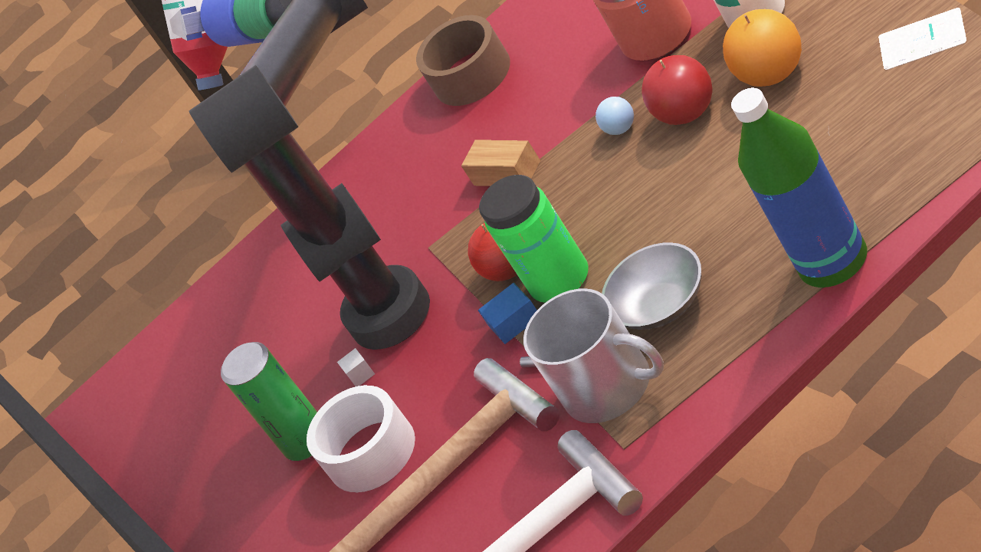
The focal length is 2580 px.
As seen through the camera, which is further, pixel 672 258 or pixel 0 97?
pixel 0 97

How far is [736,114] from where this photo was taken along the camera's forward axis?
2293 mm

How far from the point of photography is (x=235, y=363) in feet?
8.233

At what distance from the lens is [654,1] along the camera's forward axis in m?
2.691

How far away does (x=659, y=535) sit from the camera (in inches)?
124.27

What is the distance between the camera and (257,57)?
8.091ft

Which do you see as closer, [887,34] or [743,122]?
[743,122]

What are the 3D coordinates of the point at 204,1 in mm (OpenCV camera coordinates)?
(-321, -308, 2887)

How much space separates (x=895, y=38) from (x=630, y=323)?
1.350 feet

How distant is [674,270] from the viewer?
8.228 ft

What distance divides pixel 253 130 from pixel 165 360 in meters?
0.521

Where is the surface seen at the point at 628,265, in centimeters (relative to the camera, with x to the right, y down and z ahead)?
(13.5, -1.0, 251.8)

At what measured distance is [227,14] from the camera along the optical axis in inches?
112.05

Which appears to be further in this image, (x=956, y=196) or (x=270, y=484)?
(x=270, y=484)

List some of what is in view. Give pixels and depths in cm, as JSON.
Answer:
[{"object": "card", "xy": [922, 38], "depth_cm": 257.9}]

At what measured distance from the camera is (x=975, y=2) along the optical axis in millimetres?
3534

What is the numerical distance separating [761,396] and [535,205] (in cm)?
29.9

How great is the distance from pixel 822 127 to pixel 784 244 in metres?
0.213
